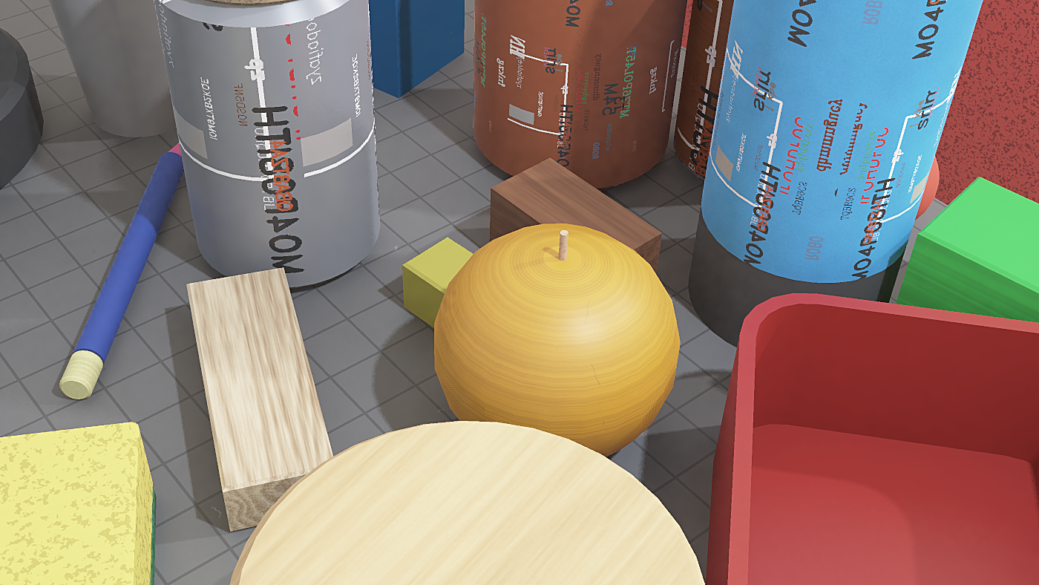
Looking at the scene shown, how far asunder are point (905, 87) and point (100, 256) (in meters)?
0.31

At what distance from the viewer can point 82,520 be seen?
1.172ft

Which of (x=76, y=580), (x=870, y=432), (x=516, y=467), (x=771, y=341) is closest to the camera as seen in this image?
(x=516, y=467)

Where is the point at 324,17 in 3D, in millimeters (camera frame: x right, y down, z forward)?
(-64, -90, 412)

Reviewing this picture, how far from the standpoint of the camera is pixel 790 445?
43.2 cm

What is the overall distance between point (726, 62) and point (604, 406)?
0.416ft

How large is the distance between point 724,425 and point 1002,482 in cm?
10.1

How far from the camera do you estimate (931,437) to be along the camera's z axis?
0.43m

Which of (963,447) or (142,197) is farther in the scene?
(142,197)

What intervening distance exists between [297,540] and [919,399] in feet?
0.88

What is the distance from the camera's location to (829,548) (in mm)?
400

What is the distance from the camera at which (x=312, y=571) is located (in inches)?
8.30

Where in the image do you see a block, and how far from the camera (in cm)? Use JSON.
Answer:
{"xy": [257, 390], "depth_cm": 41.6}

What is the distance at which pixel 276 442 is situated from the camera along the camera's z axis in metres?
0.40

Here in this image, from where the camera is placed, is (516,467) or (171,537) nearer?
(516,467)

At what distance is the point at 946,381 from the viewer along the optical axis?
16.27 inches

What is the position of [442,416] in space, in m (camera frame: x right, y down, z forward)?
(-0.027, 0.043, 0.440)

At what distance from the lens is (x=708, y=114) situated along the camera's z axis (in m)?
0.52
